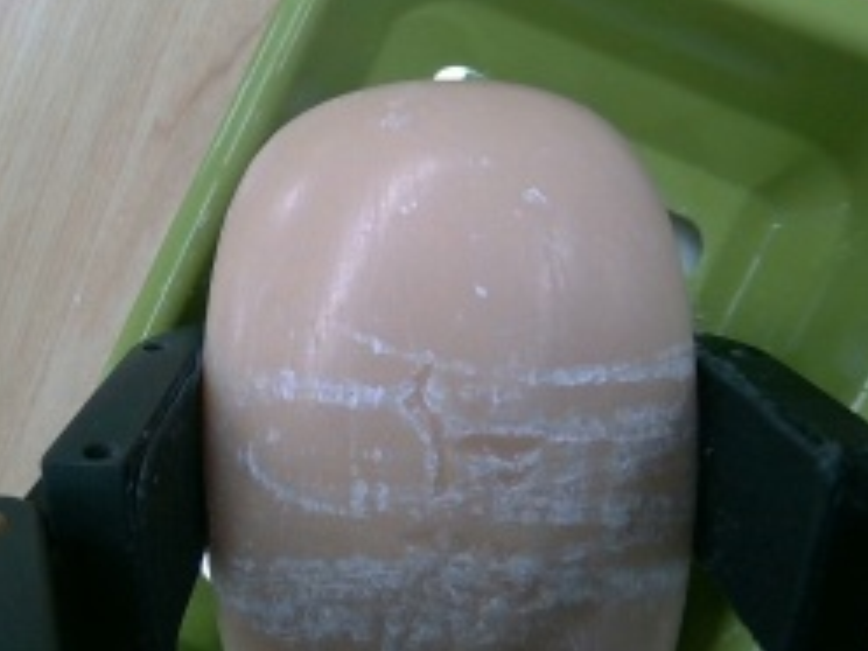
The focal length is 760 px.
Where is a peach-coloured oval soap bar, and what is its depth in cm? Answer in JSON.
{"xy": [449, 344], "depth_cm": 6.8}
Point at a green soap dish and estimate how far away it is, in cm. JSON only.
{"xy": [813, 120], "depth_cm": 9.8}
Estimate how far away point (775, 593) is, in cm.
6.9
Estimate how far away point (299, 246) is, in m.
0.071
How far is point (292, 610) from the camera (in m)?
0.073
